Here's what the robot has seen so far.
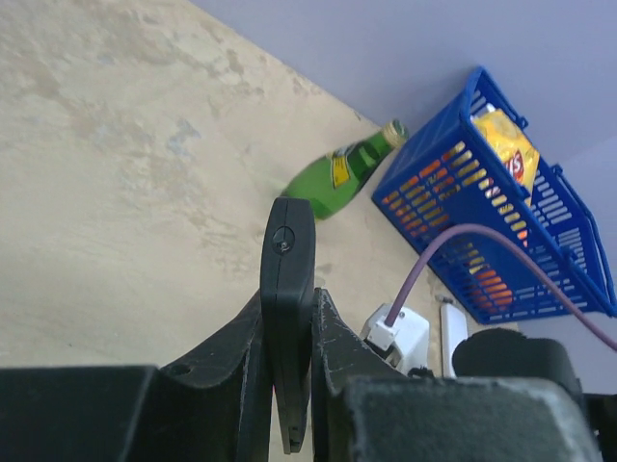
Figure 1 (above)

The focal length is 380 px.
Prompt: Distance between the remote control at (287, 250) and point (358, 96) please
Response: ~26.7 inches.

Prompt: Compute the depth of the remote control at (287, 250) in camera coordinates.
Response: ~3.9 inches.

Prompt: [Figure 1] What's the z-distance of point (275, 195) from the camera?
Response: ~19.5 inches.

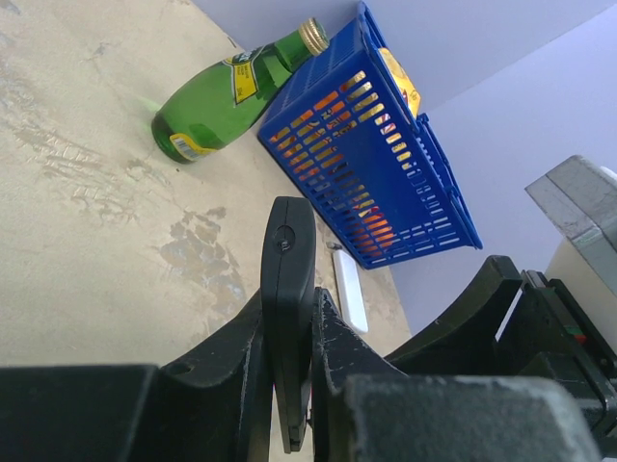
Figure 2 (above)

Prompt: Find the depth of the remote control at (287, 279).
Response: ~3.7 inches.

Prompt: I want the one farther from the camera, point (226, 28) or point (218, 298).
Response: Point (226, 28).

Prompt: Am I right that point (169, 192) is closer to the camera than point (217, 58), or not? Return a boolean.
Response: True

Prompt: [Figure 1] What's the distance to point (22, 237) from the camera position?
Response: ~11.6 inches.

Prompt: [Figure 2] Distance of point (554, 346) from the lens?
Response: ~6.0 inches.

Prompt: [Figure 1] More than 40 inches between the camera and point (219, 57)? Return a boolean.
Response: False

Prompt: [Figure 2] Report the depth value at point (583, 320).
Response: ~6.0 inches.

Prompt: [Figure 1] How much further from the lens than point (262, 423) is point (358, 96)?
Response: ~24.3 inches.

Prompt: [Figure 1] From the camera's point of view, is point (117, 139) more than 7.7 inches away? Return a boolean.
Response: True

